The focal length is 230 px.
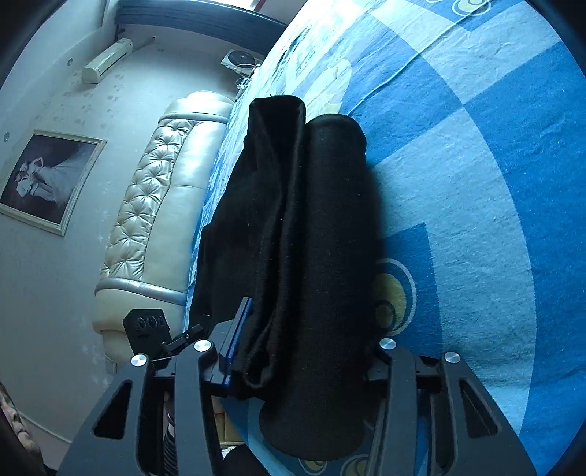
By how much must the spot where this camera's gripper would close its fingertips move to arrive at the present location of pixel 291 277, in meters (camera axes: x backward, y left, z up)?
(0.041, 0.003, 0.024)

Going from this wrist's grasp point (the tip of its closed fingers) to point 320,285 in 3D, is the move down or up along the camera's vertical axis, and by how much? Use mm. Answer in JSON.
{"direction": "up", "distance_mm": 22}

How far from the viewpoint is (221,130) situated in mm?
1363

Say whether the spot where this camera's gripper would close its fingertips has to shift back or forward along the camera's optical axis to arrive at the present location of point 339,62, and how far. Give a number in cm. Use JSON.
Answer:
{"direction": "forward", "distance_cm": 4.8}

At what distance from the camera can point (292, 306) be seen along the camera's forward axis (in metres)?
0.086

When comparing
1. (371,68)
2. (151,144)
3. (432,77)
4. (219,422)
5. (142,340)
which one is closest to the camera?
(432,77)

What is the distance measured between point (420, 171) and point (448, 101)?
0.042 meters

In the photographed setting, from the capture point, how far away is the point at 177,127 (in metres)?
1.284

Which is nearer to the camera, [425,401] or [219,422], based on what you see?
[425,401]

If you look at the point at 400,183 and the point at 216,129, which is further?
the point at 216,129

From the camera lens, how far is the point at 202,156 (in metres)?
1.255

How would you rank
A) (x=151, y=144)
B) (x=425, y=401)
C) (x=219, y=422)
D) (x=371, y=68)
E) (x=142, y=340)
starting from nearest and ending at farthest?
(x=425, y=401)
(x=371, y=68)
(x=142, y=340)
(x=219, y=422)
(x=151, y=144)

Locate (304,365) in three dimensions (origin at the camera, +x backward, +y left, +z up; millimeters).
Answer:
(-75, -3, -44)

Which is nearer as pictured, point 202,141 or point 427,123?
point 427,123

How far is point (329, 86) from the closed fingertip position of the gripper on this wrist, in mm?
207

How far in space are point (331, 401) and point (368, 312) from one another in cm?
3.7

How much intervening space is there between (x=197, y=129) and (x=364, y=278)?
164.5cm

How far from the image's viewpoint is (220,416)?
88.7cm

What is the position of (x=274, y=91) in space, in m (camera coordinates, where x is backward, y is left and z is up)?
(-0.424, 0.051, 0.354)

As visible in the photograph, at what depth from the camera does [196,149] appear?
4.128ft

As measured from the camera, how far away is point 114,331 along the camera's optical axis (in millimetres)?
786

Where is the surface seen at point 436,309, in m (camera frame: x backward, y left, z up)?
(-0.070, -0.052, -0.024)

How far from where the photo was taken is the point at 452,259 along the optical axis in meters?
0.068

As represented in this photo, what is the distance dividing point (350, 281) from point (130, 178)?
5.758ft

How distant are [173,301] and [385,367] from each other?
1.114 meters

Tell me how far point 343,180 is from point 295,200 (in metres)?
0.023

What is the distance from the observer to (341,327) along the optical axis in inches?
2.98
